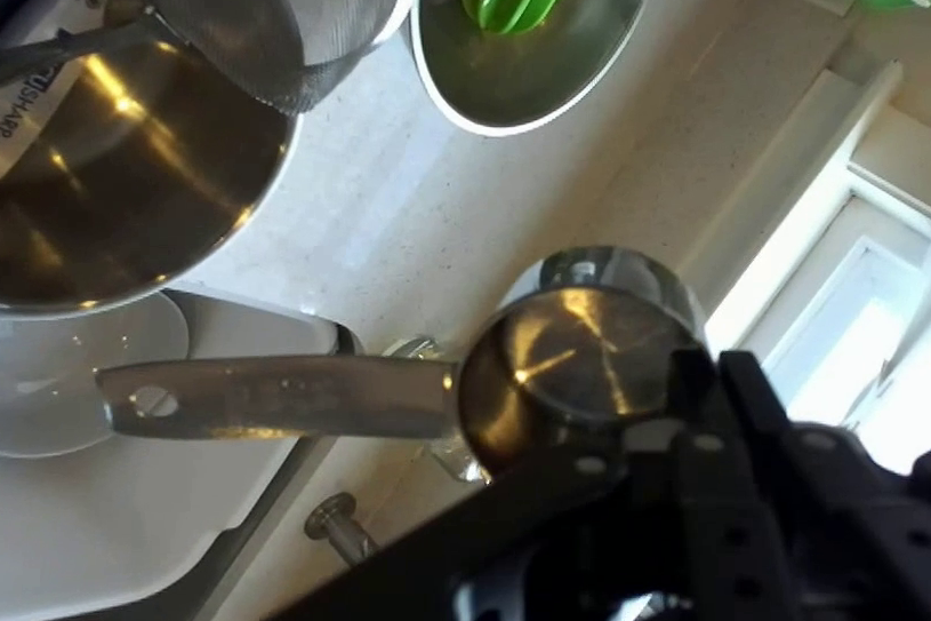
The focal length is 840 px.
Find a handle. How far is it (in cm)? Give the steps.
Pixel: (280, 397)
Edges: (275, 357), (276, 438)
Size in the image = √((276 - 275)² + (438 - 357)²) = 81 px
Actual size ≈ 1.9 cm
Distance from the camera = focal length × actual size / size in the image = 840 × 1.9 / 81 = 19.7 cm
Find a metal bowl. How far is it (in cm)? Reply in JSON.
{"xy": [503, 79], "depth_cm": 53.1}
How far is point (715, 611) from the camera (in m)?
0.084
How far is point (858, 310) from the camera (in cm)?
81.7
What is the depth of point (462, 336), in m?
0.779
